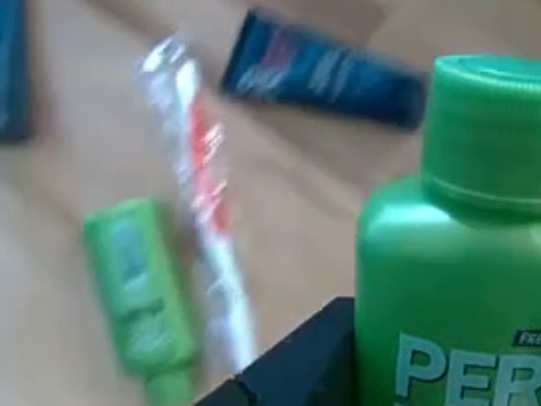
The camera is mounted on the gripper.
sensor-to-green mini bottle at pixel (484, 345) distance (m) ... 0.074
sensor-to-spot at pixel (2, 26) distance (m) ... 0.348
sensor-to-spot at pixel (408, 12) distance (m) ... 0.318
sensor-to-spot at pixel (486, 219) distance (m) ... 0.073
sensor-to-spot at pixel (534, 315) distance (m) ... 0.072
sensor-to-spot at pixel (370, 84) distance (m) ... 0.296
